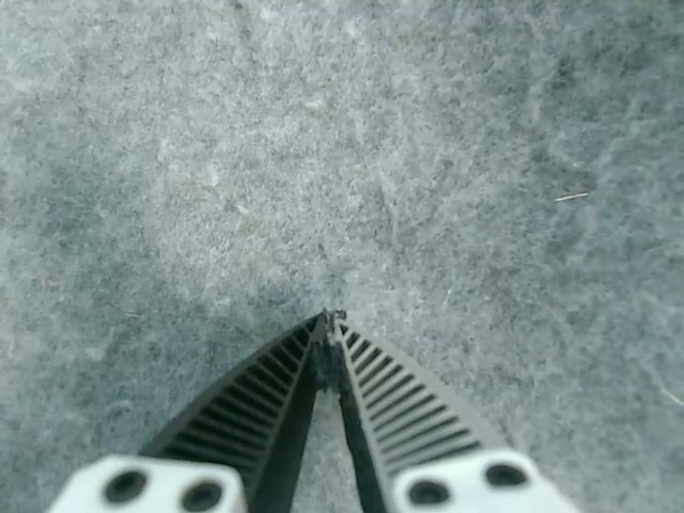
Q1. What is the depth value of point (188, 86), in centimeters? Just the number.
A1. 16.4

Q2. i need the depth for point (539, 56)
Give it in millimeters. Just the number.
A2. 147

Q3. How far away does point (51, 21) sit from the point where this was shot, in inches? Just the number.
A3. 7.0

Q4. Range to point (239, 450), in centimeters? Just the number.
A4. 8.7

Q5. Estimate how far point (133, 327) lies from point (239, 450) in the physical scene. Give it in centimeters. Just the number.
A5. 8.3

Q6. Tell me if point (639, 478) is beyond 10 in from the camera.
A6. No.

